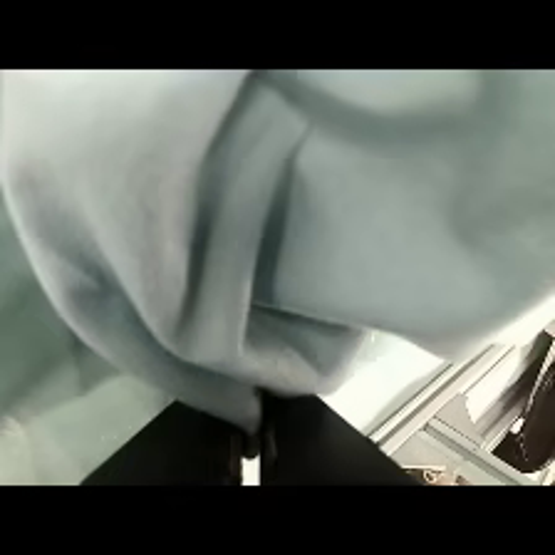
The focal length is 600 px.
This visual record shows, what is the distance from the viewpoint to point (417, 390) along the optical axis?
33.2 centimetres

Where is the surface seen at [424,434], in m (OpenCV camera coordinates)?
(0.092, 0.082, 0.330)

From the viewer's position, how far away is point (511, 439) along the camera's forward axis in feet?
1.761

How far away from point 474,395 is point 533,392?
155mm

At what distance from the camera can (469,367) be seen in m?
0.375

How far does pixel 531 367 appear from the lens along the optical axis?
1.665 feet

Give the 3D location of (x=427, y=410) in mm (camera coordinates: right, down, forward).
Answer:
(97, 71, 342)

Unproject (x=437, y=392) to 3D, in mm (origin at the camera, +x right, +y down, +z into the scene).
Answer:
(105, 62, 351)

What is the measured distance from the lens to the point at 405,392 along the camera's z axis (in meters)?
0.319

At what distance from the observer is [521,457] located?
0.526 m

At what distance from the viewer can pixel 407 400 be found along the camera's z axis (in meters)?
0.329

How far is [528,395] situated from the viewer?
538 millimetres

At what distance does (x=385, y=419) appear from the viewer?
1.045 feet
